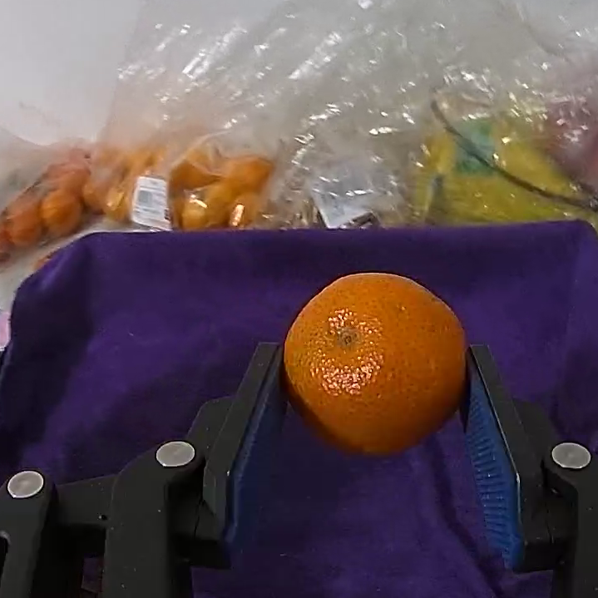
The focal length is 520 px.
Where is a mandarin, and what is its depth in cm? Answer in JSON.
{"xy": [374, 363], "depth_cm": 9.8}
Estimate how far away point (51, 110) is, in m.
0.444
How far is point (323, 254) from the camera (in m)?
0.285
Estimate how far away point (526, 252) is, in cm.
25.4
